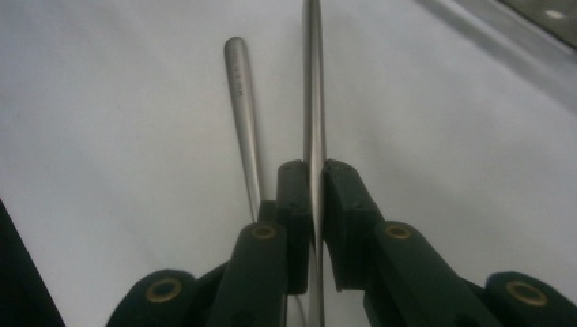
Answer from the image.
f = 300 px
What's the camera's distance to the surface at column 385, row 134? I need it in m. 0.142 m.
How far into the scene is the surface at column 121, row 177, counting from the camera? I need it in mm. 162 mm.
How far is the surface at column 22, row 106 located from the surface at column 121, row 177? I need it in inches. 3.6 in.
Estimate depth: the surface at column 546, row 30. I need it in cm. 13.6 cm.
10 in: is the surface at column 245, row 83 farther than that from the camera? No.
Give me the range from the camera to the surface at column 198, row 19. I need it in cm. 17.5 cm.
